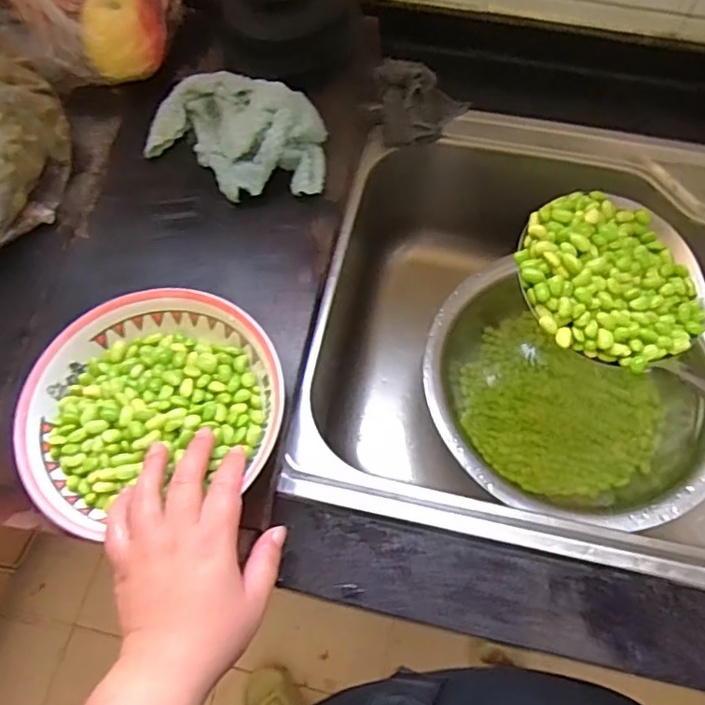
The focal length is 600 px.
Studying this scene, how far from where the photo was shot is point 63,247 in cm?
53.0

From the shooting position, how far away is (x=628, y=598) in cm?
43.9

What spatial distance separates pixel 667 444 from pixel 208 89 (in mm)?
587

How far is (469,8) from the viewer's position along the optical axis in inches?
25.23

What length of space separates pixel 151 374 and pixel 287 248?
0.551 feet

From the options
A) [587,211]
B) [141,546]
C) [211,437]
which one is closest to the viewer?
[141,546]

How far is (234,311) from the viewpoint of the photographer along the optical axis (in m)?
0.441

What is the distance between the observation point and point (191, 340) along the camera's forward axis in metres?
0.462

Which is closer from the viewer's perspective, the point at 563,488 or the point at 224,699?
the point at 563,488

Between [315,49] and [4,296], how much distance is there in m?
0.380

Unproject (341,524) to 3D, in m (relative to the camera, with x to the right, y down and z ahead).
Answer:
(-0.008, 0.132, 0.459)

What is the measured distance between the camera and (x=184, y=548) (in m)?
0.348

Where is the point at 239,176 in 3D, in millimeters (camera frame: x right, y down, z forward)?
(-103, -160, 547)

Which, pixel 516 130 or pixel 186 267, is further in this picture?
pixel 516 130

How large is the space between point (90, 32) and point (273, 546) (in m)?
0.499

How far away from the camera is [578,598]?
1.430ft

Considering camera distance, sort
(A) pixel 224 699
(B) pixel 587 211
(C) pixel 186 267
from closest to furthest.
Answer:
(B) pixel 587 211, (C) pixel 186 267, (A) pixel 224 699

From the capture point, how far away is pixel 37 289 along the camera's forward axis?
20.31 inches

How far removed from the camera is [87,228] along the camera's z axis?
54.3 cm

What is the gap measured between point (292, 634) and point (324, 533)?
0.798 m

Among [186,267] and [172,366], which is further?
[186,267]

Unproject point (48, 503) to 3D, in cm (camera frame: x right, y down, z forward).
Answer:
(-19.6, 9.7, 38.7)

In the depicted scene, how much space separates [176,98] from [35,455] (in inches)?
14.26
